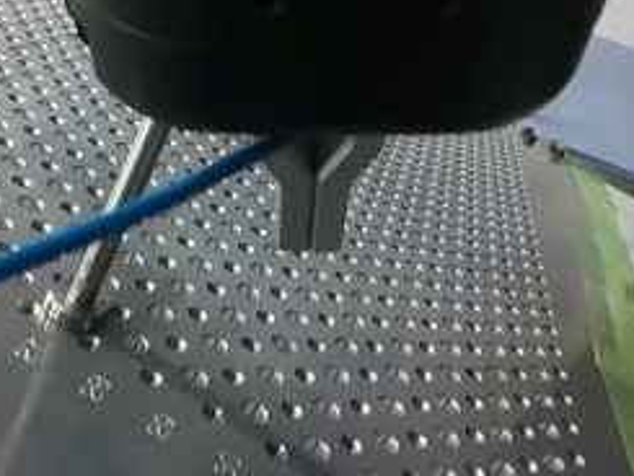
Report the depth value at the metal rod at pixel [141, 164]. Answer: The distance from the camera to the metal rod at pixel [141, 164] is 209 mm.
